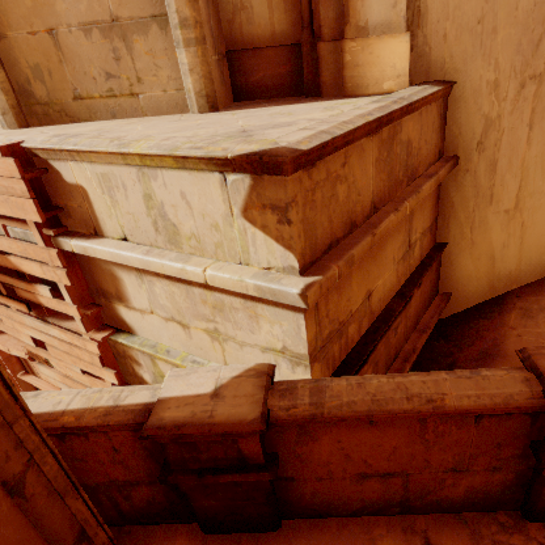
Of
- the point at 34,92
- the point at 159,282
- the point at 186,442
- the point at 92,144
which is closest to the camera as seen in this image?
the point at 186,442

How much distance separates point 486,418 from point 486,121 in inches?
183

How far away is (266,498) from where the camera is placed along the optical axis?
8.86 feet

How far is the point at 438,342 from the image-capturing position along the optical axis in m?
6.50

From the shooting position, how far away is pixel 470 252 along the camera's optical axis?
6.48 metres

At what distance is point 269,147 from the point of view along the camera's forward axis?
2905mm

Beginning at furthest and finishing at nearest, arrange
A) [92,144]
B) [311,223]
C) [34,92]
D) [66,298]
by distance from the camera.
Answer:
[34,92]
[66,298]
[92,144]
[311,223]

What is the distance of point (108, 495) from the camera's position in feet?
9.84

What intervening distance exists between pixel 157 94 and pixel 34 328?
3.55 m

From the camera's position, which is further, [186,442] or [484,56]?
[484,56]

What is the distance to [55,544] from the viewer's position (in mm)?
2231

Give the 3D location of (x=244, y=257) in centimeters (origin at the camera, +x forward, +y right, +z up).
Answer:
(344, -21, 9)

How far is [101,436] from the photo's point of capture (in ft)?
8.85

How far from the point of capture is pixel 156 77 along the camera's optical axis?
532cm

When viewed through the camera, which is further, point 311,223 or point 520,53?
point 520,53

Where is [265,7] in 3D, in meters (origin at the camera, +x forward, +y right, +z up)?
(5.51, -0.04, 3.10)

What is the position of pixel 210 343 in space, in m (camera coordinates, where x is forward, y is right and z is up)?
(4.30, -0.62, -0.76)

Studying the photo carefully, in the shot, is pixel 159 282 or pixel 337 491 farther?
pixel 159 282

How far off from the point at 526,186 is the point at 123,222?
18.4 ft

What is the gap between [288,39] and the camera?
5608 millimetres

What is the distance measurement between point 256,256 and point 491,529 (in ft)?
8.71

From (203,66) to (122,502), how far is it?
14.5ft

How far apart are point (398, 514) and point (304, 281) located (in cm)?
188
